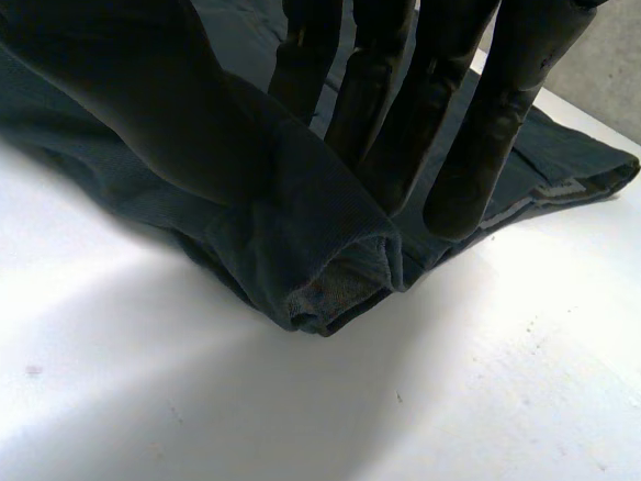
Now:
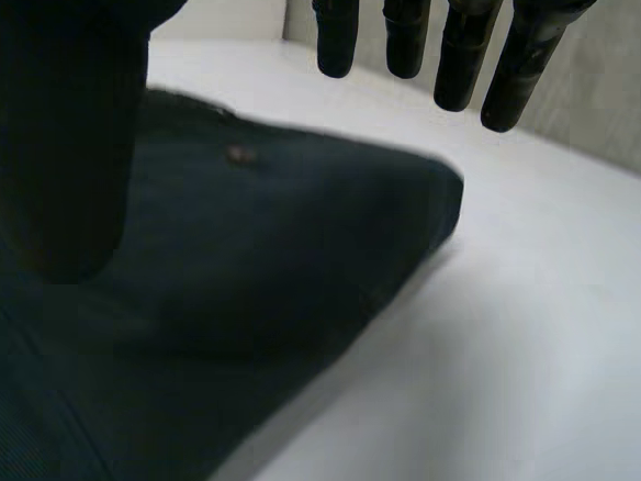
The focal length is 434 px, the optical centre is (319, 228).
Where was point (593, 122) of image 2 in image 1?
[579, 69]
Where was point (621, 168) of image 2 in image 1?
[594, 115]
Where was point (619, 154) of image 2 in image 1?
[595, 102]
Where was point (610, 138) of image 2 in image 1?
[591, 87]
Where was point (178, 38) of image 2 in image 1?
out of view
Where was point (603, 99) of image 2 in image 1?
[592, 48]
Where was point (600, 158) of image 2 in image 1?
[578, 104]
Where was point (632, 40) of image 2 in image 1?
out of view
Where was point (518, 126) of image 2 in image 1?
hidden
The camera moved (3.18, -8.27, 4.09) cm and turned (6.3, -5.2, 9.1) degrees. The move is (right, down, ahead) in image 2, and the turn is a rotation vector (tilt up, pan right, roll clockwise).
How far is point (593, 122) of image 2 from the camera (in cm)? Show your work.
In image 1: (579, 69)
Lens distortion: small
Without the rotation = (579, 69) rotated by (-6.3, 5.2, -9.1) degrees = (598, 71)
Disparity in y = 71 − 122 = -51 px
Pixels from centre = 71 − 228 = -157 px
Depth = (focal length × move down − pixels from centre × move ahead) / disparity = (434 × (-8.27) − (-157) × 4.09) / (-51) = (-3589.18 − (-642.13)) / (-51) = -2947.05 / (-51) = 57.8 cm
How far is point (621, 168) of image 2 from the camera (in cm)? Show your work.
In image 1: (594, 115)
Lens distortion: small
Without the rotation = (594, 115) rotated by (-6.3, 5.2, -9.1) degrees = (625, 113)
Disparity in y = 113 − 168 = -55 px
Pixels from centre = 113 − 228 = -115 px
Depth = (focal length × move down − pixels from centre × move ahead) / disparity = (434 × (-8.27) − (-115) × 4.09) / (-55) = (-3589.18 − (-470.35)) / (-55) = -3118.83 / (-55) = 56.7 cm
